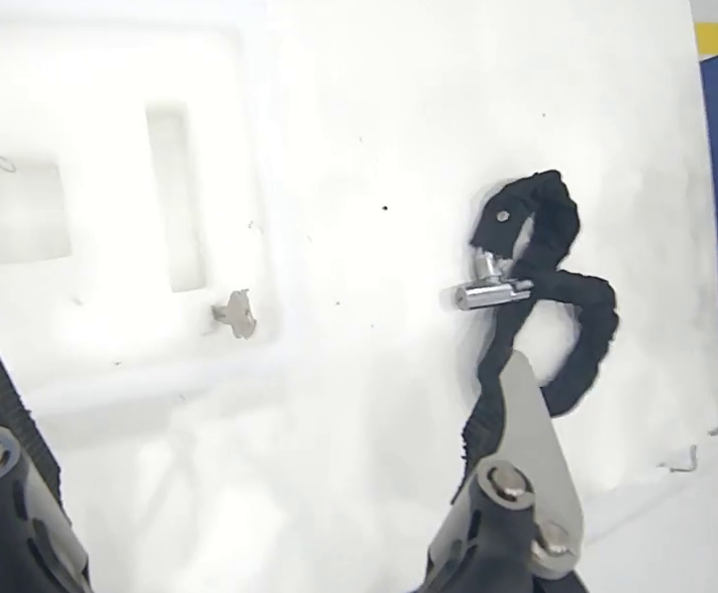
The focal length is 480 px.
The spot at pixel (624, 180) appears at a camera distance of 474 millimeters.
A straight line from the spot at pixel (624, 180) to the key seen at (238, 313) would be 381 millimeters long.
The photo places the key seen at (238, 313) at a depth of 267 millimeters.
